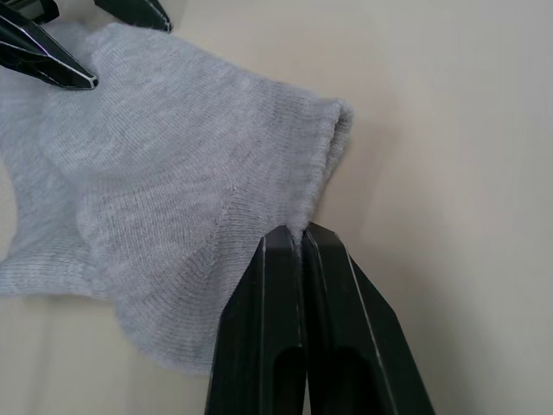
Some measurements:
* **nearer to lens (the point at column 27, row 165 / the point at column 208, row 200):** The point at column 208, row 200.
* **camera depth of the point at column 448, row 186:** 96 mm.
* **distance from the point at column 388, row 137 to the point at column 33, row 77:** 171 mm.
